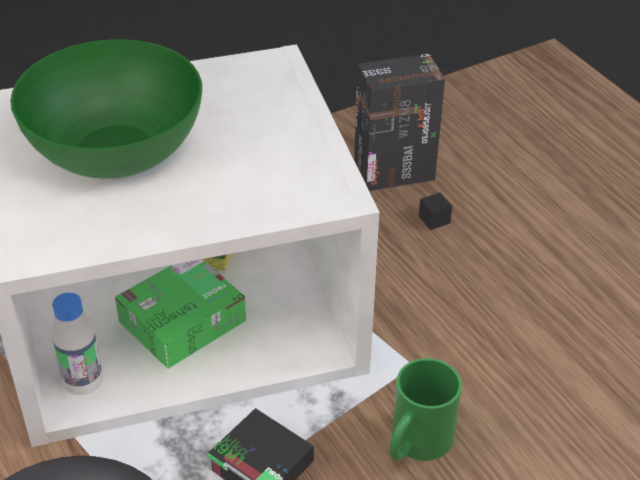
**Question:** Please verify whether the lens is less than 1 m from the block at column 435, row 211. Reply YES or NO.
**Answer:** NO

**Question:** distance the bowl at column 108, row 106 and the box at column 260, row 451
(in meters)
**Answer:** 0.41 m

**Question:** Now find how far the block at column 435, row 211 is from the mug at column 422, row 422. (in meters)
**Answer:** 0.37 m

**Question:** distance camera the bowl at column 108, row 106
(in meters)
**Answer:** 1.22 m

